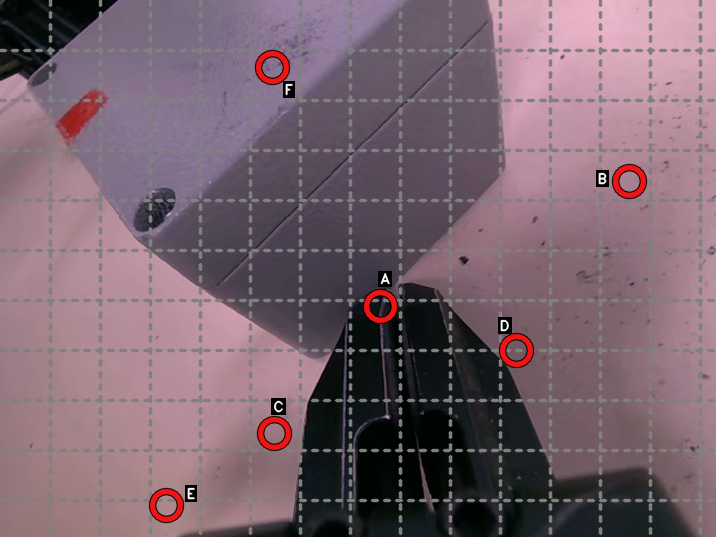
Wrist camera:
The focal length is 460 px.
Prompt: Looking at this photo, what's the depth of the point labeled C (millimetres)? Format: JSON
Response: {"value_mm": 111}

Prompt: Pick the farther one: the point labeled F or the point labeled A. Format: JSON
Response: {"value": "point labeled A"}

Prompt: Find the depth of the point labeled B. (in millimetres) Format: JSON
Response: {"value_mm": 106}

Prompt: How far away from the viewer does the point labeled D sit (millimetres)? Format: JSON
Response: {"value_mm": 96}

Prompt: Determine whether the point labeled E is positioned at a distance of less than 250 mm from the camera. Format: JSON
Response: {"value": true}

